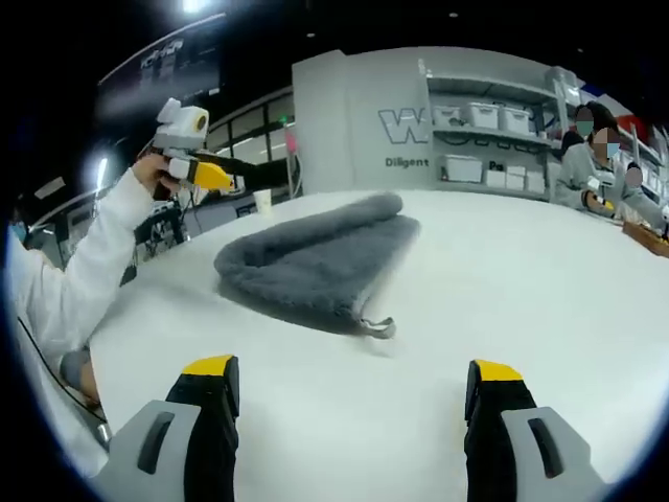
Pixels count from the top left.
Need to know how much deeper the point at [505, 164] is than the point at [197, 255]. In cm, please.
155.5cm.

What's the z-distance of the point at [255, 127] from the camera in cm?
330.3cm.

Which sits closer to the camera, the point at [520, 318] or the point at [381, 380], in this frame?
The point at [381, 380].

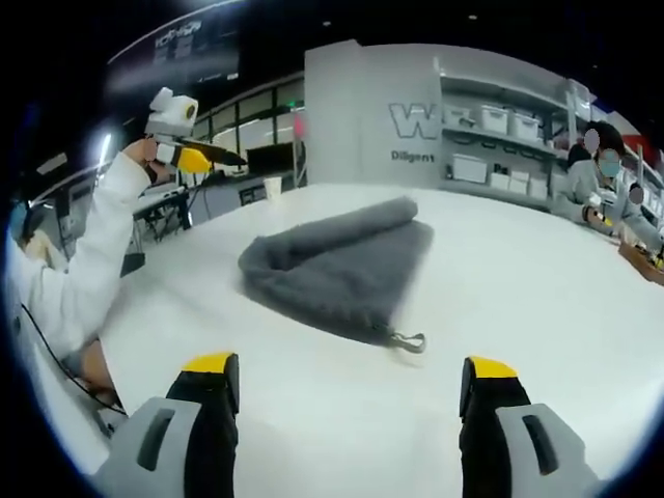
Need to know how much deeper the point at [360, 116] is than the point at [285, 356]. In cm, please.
208.6cm.

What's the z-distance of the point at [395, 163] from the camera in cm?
248.0cm.

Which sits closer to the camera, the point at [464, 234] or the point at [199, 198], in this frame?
The point at [464, 234].

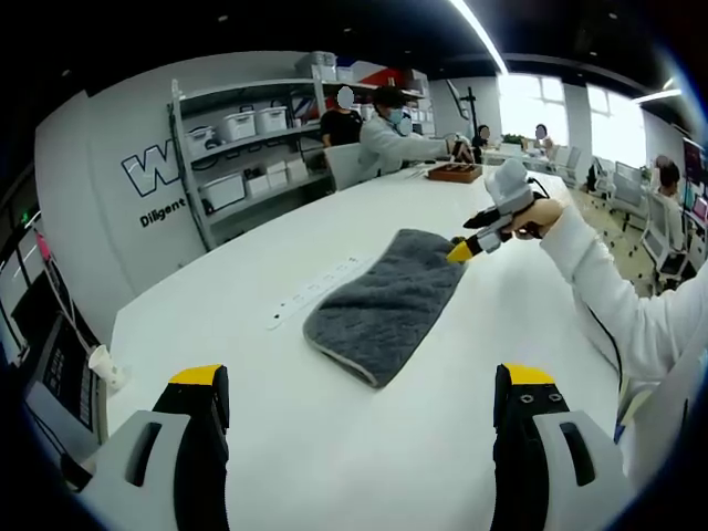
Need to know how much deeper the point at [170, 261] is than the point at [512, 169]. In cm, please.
159.0cm.

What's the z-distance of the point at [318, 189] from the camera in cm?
310.3cm.

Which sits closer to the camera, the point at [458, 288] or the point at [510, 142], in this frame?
The point at [458, 288].

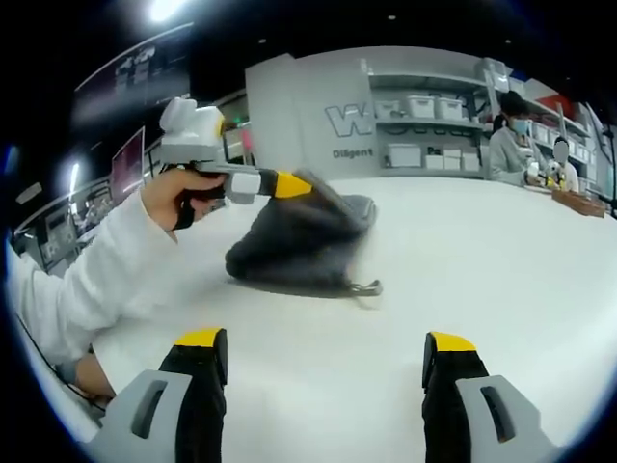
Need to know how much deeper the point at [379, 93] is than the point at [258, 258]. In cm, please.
184.6cm.

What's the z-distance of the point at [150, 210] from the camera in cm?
16.0cm.

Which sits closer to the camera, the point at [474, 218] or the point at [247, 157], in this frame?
The point at [474, 218].

